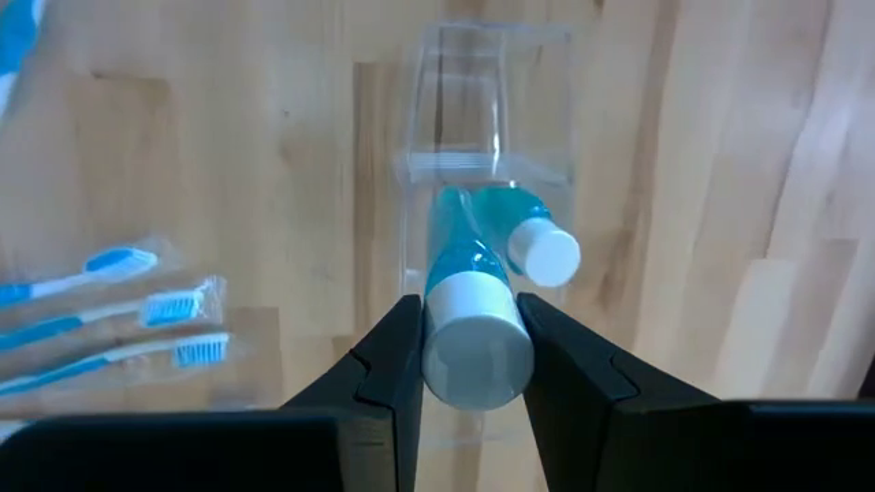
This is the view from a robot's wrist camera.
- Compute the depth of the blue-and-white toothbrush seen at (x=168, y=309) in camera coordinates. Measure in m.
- approx. 0.24 meters
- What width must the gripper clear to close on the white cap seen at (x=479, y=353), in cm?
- approx. 2 centimeters
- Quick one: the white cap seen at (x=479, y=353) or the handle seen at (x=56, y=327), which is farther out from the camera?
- the handle
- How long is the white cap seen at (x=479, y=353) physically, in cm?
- approx. 3 centimeters
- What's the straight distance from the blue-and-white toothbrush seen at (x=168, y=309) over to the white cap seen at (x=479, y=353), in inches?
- approx. 8 inches
